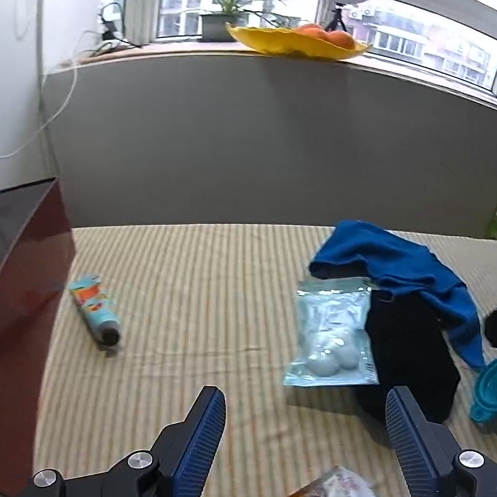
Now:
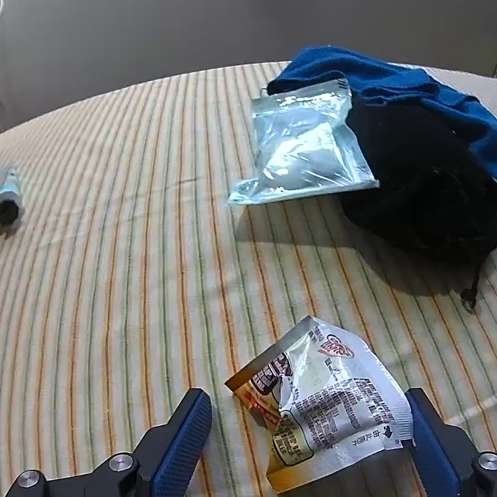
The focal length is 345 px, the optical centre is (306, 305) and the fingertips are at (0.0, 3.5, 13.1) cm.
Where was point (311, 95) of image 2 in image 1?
[342, 289]
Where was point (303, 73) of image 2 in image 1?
[337, 256]
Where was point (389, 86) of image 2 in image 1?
[398, 275]
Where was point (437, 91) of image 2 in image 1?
[434, 281]
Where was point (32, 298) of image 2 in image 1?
[143, 416]
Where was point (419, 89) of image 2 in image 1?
[420, 282]
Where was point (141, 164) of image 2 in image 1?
[216, 323]
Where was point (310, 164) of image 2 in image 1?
[337, 359]
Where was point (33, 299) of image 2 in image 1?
[143, 416]
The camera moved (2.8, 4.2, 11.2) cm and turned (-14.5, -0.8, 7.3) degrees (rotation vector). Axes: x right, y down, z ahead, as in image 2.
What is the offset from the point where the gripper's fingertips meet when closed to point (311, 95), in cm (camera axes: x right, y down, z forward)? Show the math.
Match in image 1: (342, 289)
Lens distortion: too large to triangulate
Depth ≈ 21.0 cm
Right of the camera ≈ 0.4 cm
Down from the camera ≈ -14.8 cm
From the fingertips = (right, down, depth) - fingertips = (0.4, -14.8, 21.0) - (0.0, 3.5, 13.1) = (0.4, -18.3, 7.9) cm
Would the fingertips close on that exact spot? no
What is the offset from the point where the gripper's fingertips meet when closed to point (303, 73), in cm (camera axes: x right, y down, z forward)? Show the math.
Match in image 1: (337, 256)
Lens distortion: too large to triangulate
Depth ≈ 23.8 cm
Right of the camera ≈ -0.3 cm
Down from the camera ≈ -19.1 cm
From the fingertips = (right, down, depth) - fingertips = (-0.3, -19.1, 23.8) - (0.0, 3.5, 13.1) = (-0.3, -22.6, 10.7) cm
Would the fingertips close on that exact spot? no
